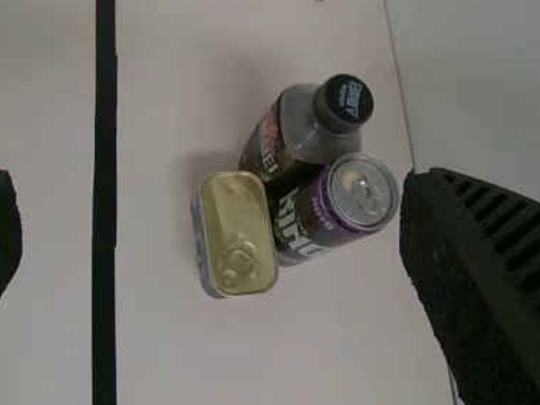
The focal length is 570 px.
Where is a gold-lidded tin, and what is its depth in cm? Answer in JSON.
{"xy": [236, 247], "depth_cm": 44.8}
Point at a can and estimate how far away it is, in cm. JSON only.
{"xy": [351, 201], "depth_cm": 37.8}
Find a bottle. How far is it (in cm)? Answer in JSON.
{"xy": [312, 125], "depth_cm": 40.4}
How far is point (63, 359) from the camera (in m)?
0.42
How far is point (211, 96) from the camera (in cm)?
54.1
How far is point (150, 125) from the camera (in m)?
0.51
